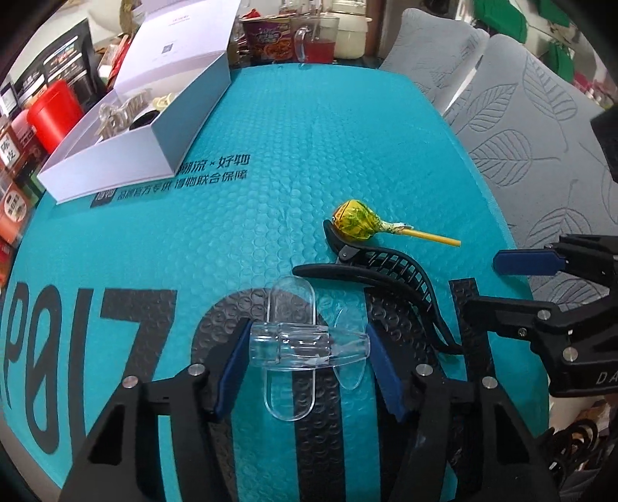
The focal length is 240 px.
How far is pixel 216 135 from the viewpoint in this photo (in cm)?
20.7

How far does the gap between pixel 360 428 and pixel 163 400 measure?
96 mm

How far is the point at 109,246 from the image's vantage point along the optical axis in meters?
0.147

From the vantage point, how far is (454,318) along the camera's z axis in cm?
12.7

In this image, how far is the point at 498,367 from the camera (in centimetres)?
10.9

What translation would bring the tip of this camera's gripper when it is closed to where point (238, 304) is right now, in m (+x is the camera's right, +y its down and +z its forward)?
(-0.040, -0.010, 0.000)

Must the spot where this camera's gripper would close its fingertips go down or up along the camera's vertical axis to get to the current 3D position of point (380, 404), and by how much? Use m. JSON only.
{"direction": "down", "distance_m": 0.042}

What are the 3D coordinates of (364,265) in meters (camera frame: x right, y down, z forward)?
(0.032, 0.002, 0.131)

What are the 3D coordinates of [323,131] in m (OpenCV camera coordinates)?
(0.015, -0.126, 0.206)

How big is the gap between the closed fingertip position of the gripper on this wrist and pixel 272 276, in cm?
3.4

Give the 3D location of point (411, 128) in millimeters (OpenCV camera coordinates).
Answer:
(115, -146, 215)

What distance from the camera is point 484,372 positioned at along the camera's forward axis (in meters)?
0.109

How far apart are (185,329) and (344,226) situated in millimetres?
111

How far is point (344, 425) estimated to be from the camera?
0.101m

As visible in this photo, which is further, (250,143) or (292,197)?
(250,143)

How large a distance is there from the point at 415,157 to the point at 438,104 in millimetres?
446

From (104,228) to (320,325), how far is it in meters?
0.205

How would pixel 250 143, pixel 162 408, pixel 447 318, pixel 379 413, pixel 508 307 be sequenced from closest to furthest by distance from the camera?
pixel 162 408 < pixel 508 307 < pixel 379 413 < pixel 447 318 < pixel 250 143

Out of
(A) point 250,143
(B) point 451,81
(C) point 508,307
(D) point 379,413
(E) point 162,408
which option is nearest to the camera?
(E) point 162,408

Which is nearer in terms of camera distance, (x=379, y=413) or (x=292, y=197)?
(x=379, y=413)

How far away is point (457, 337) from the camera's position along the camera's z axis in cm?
12.2

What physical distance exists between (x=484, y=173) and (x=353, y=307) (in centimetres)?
32.0

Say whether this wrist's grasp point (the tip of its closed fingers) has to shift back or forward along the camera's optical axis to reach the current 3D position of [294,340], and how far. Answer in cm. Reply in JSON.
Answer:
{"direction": "back", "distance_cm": 2.3}

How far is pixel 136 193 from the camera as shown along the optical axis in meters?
0.173

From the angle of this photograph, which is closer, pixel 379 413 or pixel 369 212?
pixel 379 413

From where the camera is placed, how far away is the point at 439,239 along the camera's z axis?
12.1cm

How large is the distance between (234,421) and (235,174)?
0.174 meters
